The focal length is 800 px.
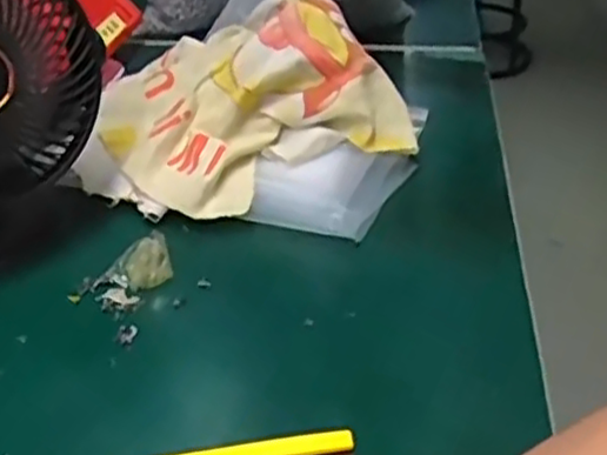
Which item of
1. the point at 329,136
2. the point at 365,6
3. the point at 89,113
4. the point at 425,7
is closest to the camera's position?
the point at 89,113

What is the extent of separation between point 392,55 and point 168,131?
0.29m

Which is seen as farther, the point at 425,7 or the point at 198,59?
the point at 425,7

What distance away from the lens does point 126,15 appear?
74.4 centimetres

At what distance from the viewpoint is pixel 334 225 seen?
508 mm

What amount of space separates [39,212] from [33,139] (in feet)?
0.15

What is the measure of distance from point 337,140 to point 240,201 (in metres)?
0.09

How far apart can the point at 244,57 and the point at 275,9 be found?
5.0 cm

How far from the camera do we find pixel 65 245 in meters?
0.51

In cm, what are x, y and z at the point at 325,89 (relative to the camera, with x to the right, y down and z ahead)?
(1.5, -9.5, 55.5)

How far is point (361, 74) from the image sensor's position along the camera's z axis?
0.56 m

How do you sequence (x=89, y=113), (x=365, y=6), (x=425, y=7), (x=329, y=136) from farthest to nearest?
(x=425, y=7) > (x=365, y=6) > (x=329, y=136) > (x=89, y=113)

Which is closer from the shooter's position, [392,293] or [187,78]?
[392,293]

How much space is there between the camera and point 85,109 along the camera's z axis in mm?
492

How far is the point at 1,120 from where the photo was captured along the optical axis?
0.48 meters

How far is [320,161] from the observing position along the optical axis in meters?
0.55

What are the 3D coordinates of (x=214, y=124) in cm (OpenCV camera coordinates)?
(-6.1, -7.1, 54.9)

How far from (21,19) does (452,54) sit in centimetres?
42.5

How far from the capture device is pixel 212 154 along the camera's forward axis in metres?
0.54

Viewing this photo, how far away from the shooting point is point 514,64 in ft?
8.96

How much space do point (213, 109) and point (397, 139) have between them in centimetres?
13.2

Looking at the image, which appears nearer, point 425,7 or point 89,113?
point 89,113

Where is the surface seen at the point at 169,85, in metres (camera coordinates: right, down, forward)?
(-0.098, -0.105, 0.591)
